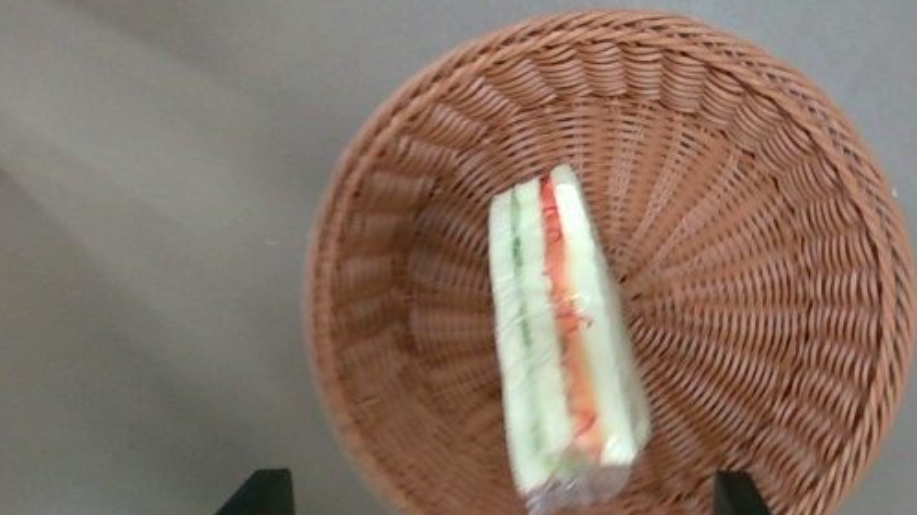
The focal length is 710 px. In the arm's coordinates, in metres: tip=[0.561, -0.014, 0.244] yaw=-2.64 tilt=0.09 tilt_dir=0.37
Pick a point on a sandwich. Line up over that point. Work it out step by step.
Sandwich: pixel (561, 346)
Spot straight below the gripper: (560, 325)
Error right in the picture ~ 0.000 m
Error up in the picture ~ -0.008 m
Picture right, in the arm's axes = (cos(yaw), sin(yaw)) = (cos(-2.64), sin(-2.64)) = (-0.877, -0.481)
Picture up, in the arm's axes = (-sin(yaw), cos(yaw)) = (0.481, -0.877)
Move = error right * picture right + error up * picture up = 0.000 * (-0.877, -0.481) + (-0.008) * (0.481, -0.877) = (-0.004, 0.007) m
Target = tip + move = (0.561, -0.014) + (-0.004, 0.007) = (0.557, -0.007) m
Distance to move = sqrt((-0.004)**2 + 0.007**2) = 0.008 m
Lined up before moving (within 0.02 m)? 0.008 < 0.02, so yes
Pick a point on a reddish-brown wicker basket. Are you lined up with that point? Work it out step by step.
Reddish-brown wicker basket: pixel (778, 265)
Spot straight below the gripper: (560, 325)
Error right in the picture ~ 0.108 m
Error up in the picture ~ 0.012 m
Picture right, in the arm's axes = (cos(yaw), sin(yaw)) = (cos(-2.64), sin(-2.64)) = (-0.877, -0.481)
Picture up, in the arm's axes = (-sin(yaw), cos(yaw)) = (0.481, -0.877)
Move = error right * picture right + error up * picture up = 0.108 * (-0.877, -0.481) + 0.012 * (0.481, -0.877) = (-0.089, -0.062) m
Target = tip + move = (0.561, -0.014) + (-0.089, -0.062) = (0.472, -0.076) m
Distance to move = sqrt((-0.089)**2 + (-0.062)**2) = 0.108 m
Lined up (within 0.02 m)? 0.108 >= 0.02, so no
